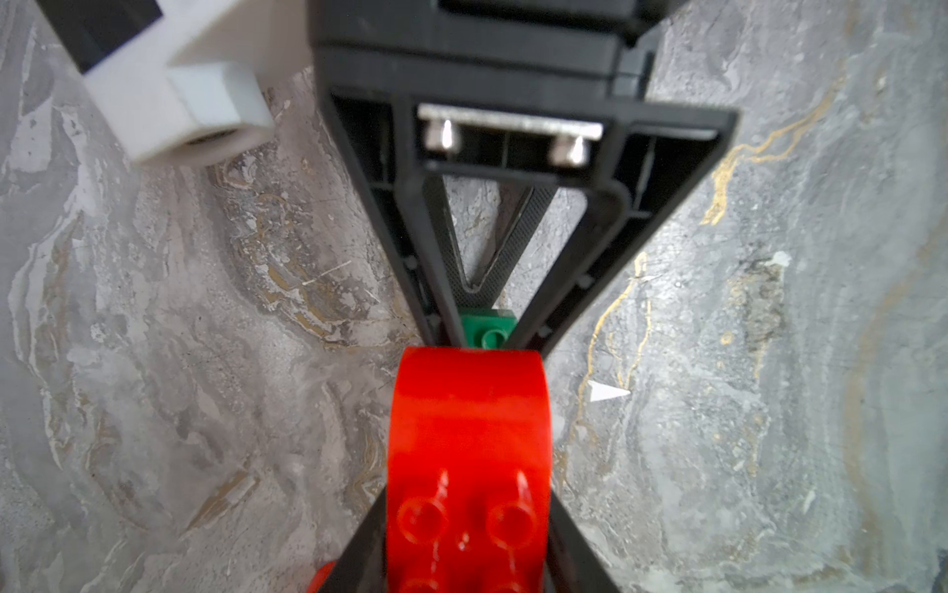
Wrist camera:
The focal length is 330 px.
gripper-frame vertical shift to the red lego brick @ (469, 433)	35 mm up
